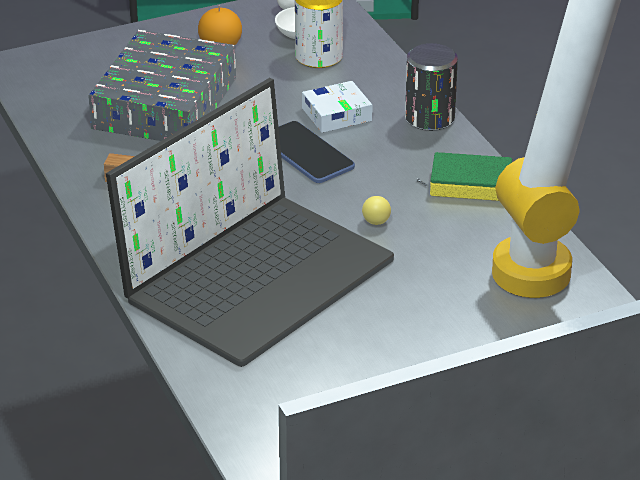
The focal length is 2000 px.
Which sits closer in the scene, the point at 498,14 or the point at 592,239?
the point at 592,239

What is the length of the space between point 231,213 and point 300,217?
100 millimetres

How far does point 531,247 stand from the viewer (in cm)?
259.1

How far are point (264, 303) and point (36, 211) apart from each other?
5.016 ft

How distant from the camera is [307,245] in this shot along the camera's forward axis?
2.690 meters

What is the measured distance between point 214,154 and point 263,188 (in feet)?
0.413

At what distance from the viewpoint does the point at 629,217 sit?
400.8cm

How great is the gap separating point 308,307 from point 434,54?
1.692 feet

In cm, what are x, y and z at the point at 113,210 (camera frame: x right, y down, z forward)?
(-26.2, -3.7, 253.0)

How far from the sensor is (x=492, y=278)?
265.1 centimetres

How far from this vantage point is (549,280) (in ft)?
8.524

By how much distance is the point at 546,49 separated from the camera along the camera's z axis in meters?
4.542

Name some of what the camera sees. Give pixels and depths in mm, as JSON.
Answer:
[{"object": "can", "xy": [431, 86], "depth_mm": 2893}, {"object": "laptop", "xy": [229, 234], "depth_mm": 2711}]

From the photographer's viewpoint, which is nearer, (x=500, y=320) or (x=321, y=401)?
(x=321, y=401)

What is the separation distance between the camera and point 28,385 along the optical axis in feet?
11.768

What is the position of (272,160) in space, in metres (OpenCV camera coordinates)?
(-0.065, -0.109, 2.736)

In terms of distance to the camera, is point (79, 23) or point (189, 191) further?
point (79, 23)

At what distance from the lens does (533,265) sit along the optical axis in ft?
8.556
